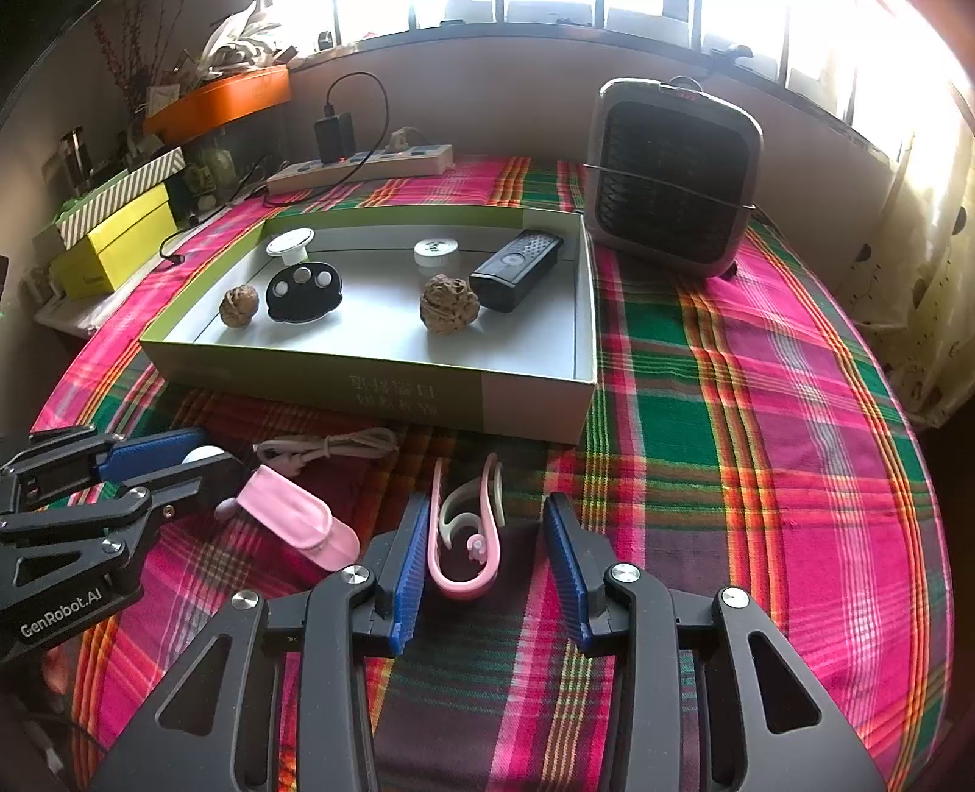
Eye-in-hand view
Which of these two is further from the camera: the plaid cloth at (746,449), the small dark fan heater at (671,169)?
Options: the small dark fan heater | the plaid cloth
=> the small dark fan heater
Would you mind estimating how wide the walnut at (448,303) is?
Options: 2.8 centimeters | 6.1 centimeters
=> 2.8 centimeters
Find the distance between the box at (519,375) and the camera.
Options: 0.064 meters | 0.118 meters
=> 0.118 meters
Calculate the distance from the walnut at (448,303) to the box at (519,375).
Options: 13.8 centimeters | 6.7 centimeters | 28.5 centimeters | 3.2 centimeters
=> 6.7 centimeters
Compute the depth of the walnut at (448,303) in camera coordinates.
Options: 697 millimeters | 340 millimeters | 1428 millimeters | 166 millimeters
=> 166 millimeters
